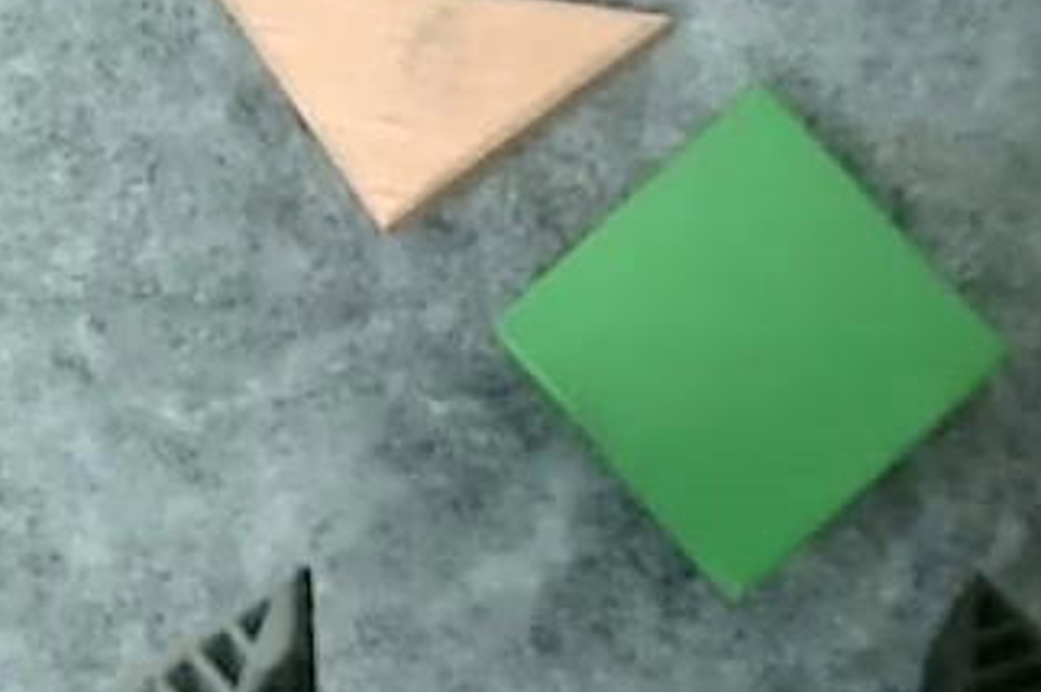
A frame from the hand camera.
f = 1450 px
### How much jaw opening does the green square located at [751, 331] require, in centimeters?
roughly 3.5 cm

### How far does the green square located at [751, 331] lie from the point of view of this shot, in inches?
roughly 5.5 in

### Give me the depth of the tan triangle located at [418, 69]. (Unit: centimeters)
roughly 14.8 cm

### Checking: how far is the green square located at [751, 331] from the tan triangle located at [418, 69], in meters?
roughly 0.043 m

